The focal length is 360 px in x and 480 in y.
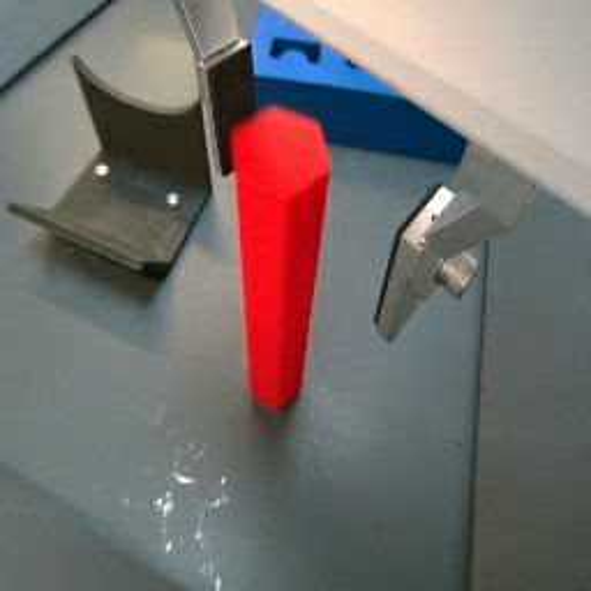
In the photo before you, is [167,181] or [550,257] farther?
[167,181]

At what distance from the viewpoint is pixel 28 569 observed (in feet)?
0.59

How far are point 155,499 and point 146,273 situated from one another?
0.14 metres

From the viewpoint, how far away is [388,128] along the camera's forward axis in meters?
0.36

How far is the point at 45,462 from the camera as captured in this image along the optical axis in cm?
22.9

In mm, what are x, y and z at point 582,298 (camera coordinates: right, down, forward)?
(192, 2, 233)

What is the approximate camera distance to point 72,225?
0.28m

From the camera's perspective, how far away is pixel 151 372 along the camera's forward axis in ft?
0.85

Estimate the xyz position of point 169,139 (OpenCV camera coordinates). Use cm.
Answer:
(-10.3, -10.1, 31.1)

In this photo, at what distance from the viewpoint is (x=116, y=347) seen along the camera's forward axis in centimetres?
26.7

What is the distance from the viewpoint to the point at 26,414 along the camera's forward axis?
24.3 centimetres

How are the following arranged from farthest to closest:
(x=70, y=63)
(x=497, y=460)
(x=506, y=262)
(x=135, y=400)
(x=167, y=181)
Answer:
(x=70, y=63), (x=167, y=181), (x=506, y=262), (x=135, y=400), (x=497, y=460)

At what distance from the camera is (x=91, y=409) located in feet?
0.81

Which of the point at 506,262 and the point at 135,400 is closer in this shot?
the point at 135,400

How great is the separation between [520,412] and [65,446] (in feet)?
0.97

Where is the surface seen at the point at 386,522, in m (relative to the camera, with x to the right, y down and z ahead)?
(0.061, 0.106, 0.222)

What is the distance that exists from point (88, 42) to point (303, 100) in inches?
11.83

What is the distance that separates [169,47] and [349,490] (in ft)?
1.45

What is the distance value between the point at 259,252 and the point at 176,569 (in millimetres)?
153

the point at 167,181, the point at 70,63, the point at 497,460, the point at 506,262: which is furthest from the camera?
the point at 70,63

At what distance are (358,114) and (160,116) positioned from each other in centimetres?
18.6

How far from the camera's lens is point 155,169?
0.34 m

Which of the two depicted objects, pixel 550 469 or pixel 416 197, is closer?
pixel 550 469
